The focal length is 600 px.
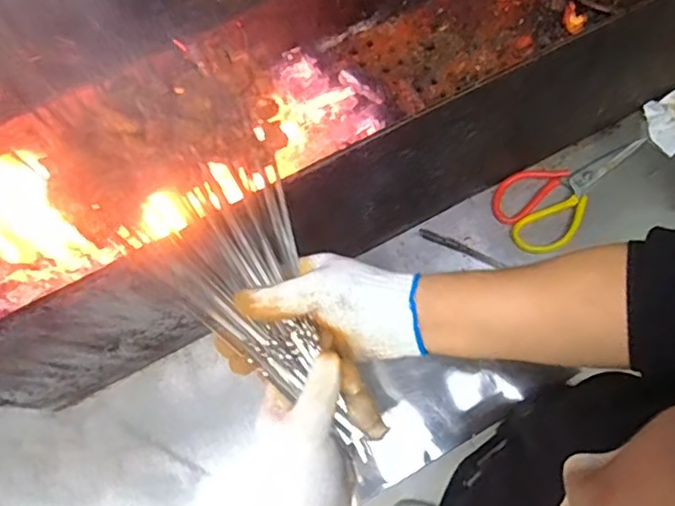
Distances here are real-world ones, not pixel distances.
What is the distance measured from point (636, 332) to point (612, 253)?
0.060 metres

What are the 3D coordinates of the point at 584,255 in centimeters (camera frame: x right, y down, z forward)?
(18.2, 0.2, 41.6)

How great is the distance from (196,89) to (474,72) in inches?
11.93

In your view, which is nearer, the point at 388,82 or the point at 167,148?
the point at 167,148

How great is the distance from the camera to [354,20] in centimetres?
65.9

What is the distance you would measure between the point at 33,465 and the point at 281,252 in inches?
17.86

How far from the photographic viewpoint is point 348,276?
0.455 meters

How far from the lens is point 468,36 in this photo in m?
0.646

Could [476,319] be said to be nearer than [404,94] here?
Yes

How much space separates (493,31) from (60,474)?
704mm

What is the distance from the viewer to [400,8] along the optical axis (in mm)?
658

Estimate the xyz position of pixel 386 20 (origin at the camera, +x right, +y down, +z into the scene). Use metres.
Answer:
(0.058, -0.265, 0.666)

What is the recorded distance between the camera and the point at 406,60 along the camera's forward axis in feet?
2.155

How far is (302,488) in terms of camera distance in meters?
0.432

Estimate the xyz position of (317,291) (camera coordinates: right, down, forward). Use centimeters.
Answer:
(-1.3, 2.9, 45.9)

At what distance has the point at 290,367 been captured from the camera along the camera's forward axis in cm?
48.0

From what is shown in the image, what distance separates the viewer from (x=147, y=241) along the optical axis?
51.4 centimetres

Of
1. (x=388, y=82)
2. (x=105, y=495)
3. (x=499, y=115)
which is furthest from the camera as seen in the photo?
(x=105, y=495)

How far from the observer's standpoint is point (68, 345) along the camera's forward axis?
0.626 metres

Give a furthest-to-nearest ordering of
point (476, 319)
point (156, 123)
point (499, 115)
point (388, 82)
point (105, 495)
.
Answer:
point (105, 495)
point (388, 82)
point (499, 115)
point (156, 123)
point (476, 319)

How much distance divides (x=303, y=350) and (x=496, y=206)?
376 mm

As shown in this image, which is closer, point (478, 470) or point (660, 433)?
point (660, 433)

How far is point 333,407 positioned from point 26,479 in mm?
473
